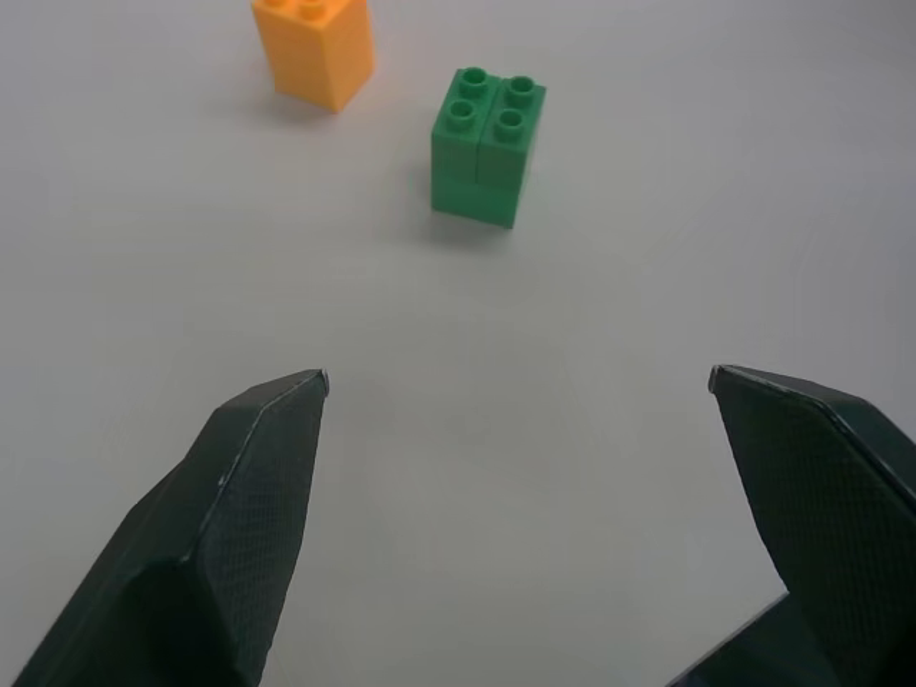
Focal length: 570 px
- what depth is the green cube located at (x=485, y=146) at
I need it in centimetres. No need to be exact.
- 17cm
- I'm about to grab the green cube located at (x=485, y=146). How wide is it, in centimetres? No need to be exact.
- 3cm
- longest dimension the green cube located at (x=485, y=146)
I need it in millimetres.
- 47mm
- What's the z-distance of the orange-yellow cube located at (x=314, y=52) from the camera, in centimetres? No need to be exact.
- 20cm
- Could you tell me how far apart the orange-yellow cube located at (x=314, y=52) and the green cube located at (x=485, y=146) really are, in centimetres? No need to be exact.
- 8cm
